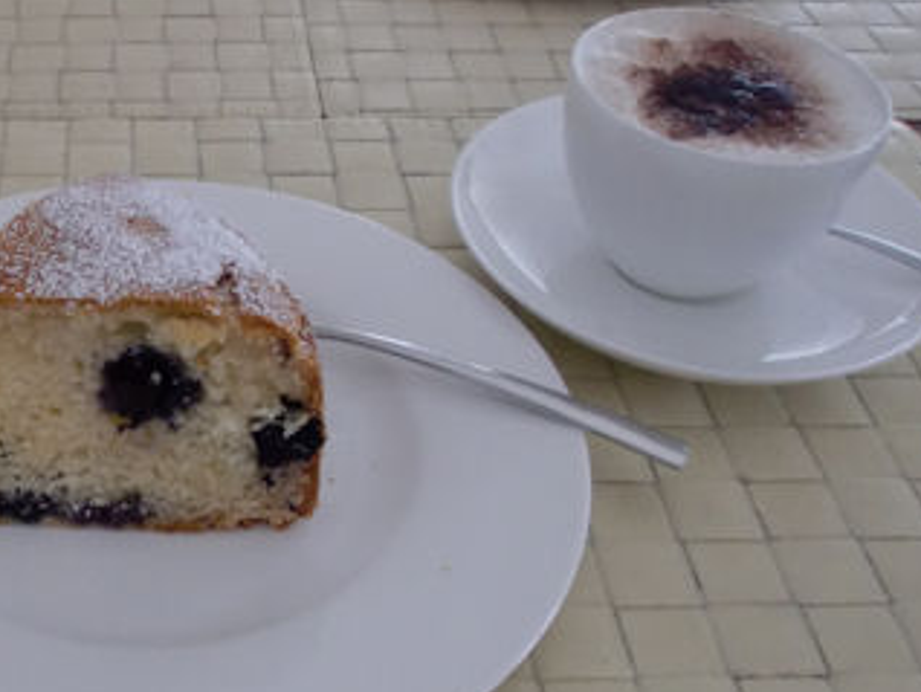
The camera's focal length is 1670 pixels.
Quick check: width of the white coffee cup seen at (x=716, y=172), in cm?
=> Something like 8.9cm.
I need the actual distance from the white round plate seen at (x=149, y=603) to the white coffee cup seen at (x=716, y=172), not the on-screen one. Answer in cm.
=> Estimated: 19.5cm.
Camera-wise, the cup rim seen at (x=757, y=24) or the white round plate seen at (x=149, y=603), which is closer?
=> The white round plate, by the look of it.
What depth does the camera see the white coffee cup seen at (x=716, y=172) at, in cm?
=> I'd say 45.7cm.
